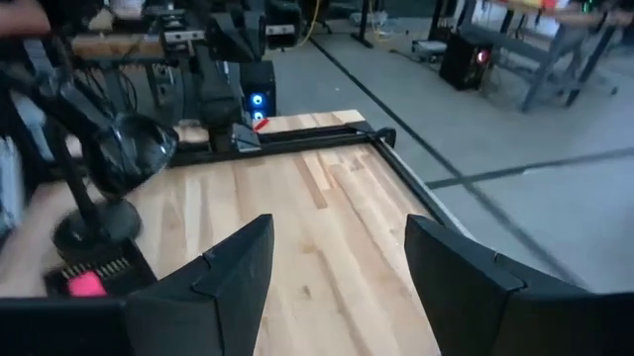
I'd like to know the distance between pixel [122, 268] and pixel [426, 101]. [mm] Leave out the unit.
3028
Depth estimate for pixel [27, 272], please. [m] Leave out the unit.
0.472
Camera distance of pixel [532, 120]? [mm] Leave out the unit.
2850
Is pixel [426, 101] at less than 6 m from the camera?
Yes.
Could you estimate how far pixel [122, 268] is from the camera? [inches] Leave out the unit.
18.7
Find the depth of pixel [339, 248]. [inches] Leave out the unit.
21.3
